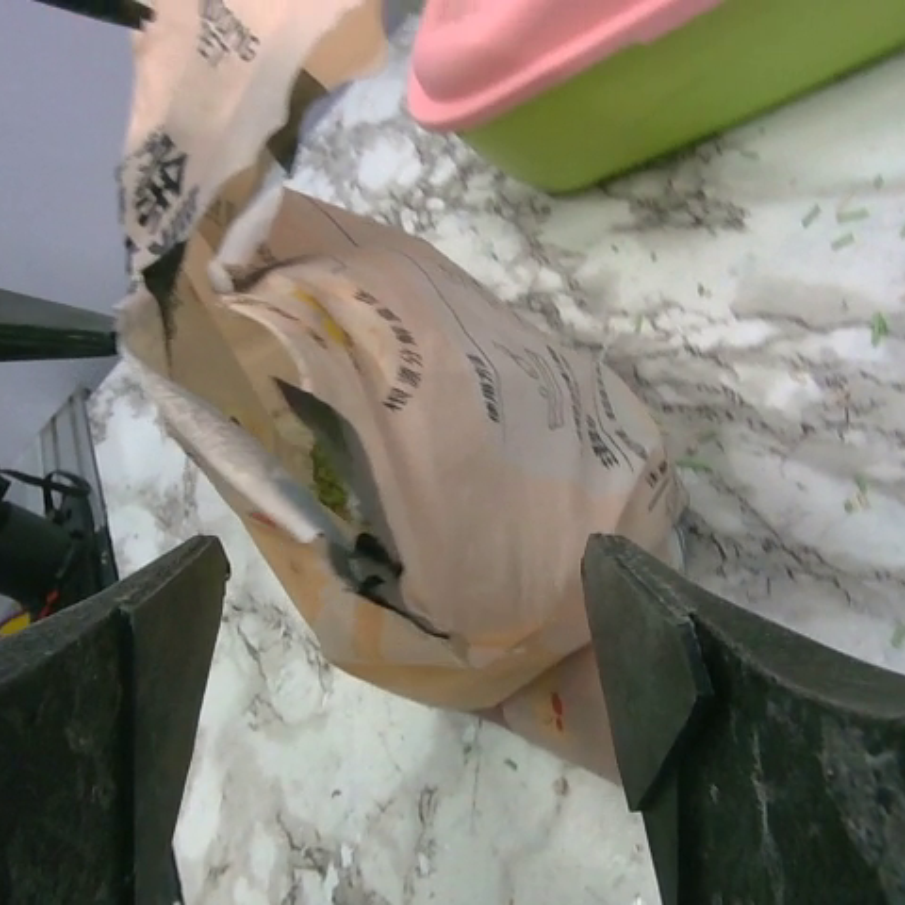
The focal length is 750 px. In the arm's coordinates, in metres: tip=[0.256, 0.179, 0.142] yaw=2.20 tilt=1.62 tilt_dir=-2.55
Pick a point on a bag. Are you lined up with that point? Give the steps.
Bag: at (368, 406)
Going straight down, the gripper lands at: (421, 561)
Error right in the image ≈ 0.005 m (as if seen from straight overhead; perspective puts the point's pixel left of the landing spot)
Error up in the image ≈ 0.021 m
Image right, in the arm's axes = (cos(yaw), sin(yaw)) = (cos(2.20), sin(2.20)) = (-0.589, 0.808)
Image up, in the arm's axes = (-sin(yaw), cos(yaw)) = (-0.808, -0.589)
Move = error right × image right + error up × image up = 0.005 × (-0.589, 0.808) + 0.021 × (-0.808, -0.589) = (-0.020, -0.008) m
New position = tip + move = (0.256, 0.179) + (-0.020, -0.008) = (0.236, 0.171) m
Length of the move = √((-0.020)² + (-0.008)²) = 0.022 m
Lined up (within 0.02 m)? 0.022 ≥ 0.02, so no
